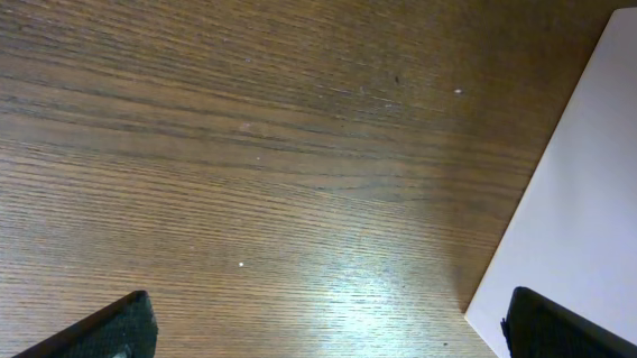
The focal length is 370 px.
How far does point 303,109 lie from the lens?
157mm

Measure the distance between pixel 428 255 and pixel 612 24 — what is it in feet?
0.499

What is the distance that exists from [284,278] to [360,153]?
7.4cm

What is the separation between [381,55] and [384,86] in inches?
0.53

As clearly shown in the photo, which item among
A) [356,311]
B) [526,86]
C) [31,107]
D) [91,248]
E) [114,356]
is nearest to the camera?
[114,356]

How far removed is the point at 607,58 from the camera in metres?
0.175

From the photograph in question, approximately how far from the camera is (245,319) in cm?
18.7

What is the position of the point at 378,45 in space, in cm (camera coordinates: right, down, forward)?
(2.6, -5.7, 15.5)

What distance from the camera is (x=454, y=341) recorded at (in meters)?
0.235

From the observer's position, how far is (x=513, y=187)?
0.660 feet

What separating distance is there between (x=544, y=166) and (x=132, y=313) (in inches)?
7.95

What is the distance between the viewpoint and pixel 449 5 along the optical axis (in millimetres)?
156

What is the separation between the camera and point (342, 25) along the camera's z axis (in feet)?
0.487

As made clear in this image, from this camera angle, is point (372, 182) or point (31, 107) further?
point (372, 182)

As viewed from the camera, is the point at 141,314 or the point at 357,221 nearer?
the point at 141,314

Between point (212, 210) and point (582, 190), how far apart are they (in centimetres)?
17.6

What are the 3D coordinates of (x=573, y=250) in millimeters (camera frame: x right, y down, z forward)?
(123, 35, 168)

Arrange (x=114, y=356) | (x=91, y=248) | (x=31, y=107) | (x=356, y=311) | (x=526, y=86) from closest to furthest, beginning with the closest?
(x=114, y=356) < (x=31, y=107) < (x=91, y=248) < (x=526, y=86) < (x=356, y=311)

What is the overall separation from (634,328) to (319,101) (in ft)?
0.521

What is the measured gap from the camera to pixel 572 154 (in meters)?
0.180

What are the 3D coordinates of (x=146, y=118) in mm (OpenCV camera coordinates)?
(-66, -23, 143)

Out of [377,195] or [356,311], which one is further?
[356,311]

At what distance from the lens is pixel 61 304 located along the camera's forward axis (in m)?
0.161
